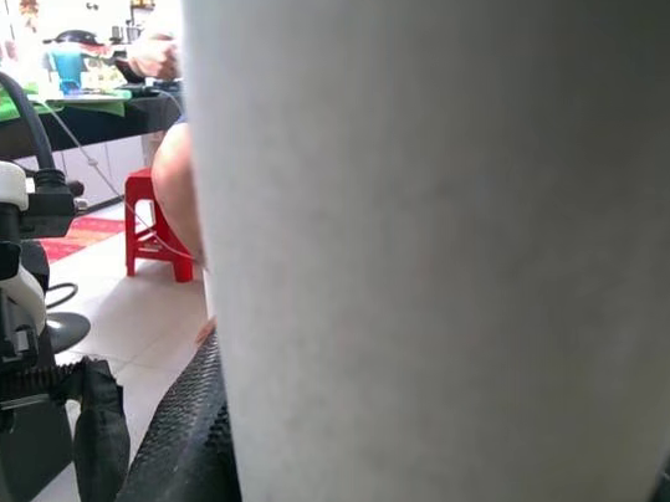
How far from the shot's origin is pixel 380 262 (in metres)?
0.050

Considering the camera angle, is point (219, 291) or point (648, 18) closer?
point (648, 18)

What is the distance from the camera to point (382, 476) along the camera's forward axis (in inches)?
2.32

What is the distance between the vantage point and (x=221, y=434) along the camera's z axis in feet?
0.221

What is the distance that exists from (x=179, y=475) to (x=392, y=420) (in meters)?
0.028

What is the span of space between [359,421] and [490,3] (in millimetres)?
44

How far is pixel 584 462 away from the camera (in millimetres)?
57

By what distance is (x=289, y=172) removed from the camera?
0.049 m

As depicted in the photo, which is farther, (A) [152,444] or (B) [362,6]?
(A) [152,444]

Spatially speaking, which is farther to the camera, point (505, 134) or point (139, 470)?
point (139, 470)

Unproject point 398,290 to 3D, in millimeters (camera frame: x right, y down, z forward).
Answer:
(6, 4, 50)

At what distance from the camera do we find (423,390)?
54mm

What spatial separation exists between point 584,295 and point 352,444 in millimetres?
30

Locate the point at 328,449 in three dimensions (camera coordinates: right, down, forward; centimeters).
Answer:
(-0.1, 2.3, 5.9)

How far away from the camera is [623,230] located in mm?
47

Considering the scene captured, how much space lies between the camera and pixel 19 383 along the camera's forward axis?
0.187 m

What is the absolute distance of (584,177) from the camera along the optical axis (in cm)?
4.5

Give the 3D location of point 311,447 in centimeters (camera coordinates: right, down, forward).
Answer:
(-0.3, 2.3, 6.0)

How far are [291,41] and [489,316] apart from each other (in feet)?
0.107
